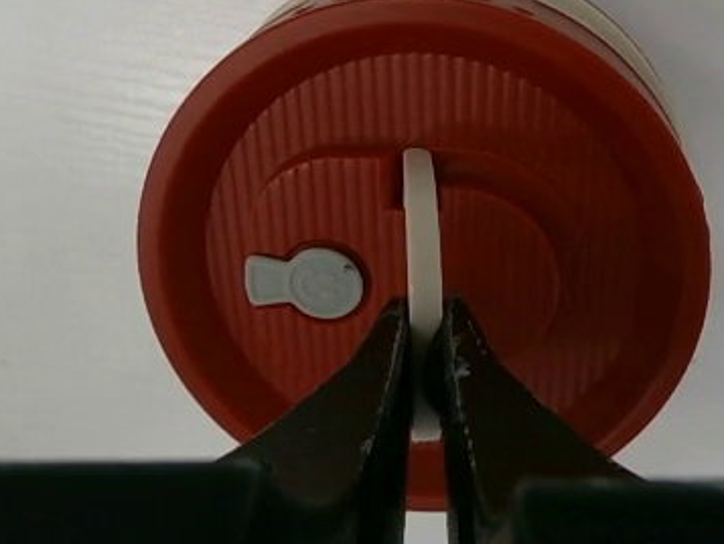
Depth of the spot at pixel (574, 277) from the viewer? It's about 14.8 cm away.
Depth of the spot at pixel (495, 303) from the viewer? It's about 15.0 cm away.
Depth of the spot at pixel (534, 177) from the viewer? It's about 14.1 cm away.
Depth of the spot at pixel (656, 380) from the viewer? It's about 14.9 cm away.
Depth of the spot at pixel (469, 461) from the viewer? It's about 8.1 cm away.
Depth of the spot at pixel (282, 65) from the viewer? It's about 14.2 cm away.
